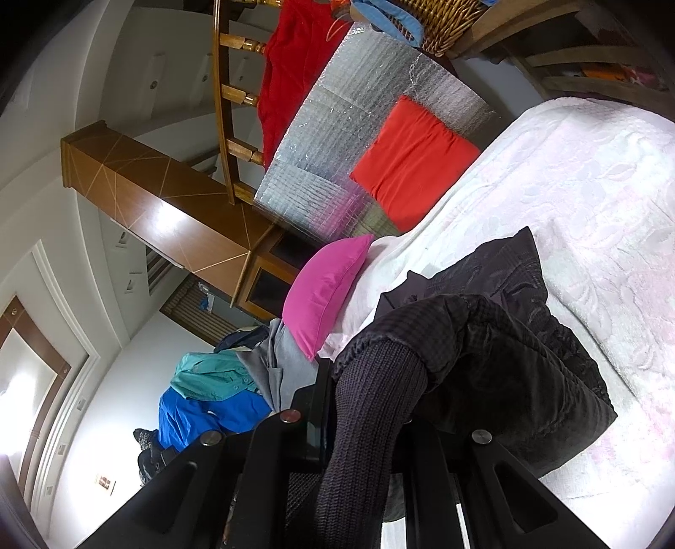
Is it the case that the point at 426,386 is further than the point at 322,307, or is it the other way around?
the point at 322,307

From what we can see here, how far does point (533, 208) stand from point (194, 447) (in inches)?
17.71

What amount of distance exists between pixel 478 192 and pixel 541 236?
0.26m

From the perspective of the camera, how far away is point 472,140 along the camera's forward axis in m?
0.74

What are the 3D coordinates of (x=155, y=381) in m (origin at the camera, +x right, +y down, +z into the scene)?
(-2.977, 1.320, 3.191)

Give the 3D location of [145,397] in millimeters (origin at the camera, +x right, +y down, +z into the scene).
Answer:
(-3065, 1534, 2967)

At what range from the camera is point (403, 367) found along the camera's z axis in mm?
77

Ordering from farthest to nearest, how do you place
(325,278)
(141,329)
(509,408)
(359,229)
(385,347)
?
(141,329) → (359,229) → (325,278) → (509,408) → (385,347)

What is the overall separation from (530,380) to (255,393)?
97.7cm

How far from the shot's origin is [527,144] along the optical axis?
360 mm

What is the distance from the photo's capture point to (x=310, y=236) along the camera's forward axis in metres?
1.21

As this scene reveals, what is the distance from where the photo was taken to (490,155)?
0.50 meters

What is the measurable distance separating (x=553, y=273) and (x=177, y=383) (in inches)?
48.43

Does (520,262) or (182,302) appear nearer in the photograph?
(520,262)

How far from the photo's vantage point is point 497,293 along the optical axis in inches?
10.34

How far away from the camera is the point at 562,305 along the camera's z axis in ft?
0.67

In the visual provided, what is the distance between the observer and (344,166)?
945 millimetres

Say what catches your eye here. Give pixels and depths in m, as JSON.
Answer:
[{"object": "ribbed cuff", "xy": [371, 427], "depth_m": 0.065}, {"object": "jacket", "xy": [506, 338], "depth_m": 0.108}]
